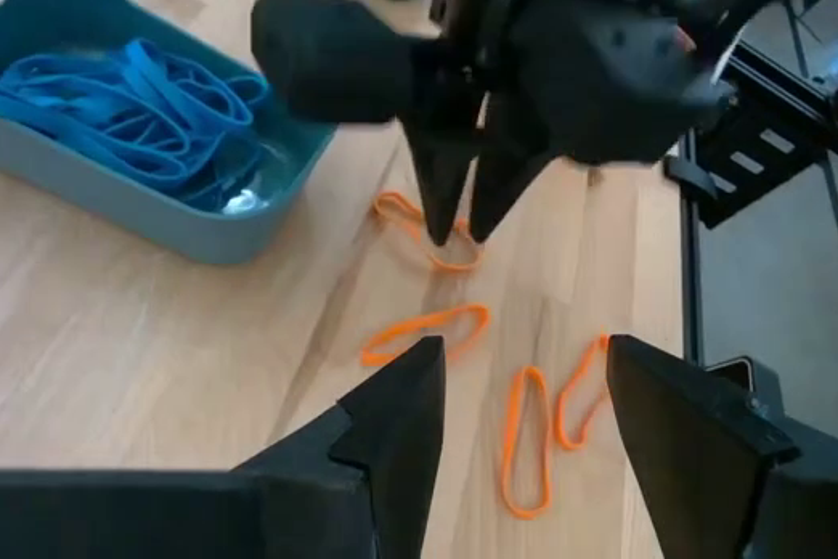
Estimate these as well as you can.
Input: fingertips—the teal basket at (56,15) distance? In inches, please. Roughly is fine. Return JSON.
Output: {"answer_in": 11}
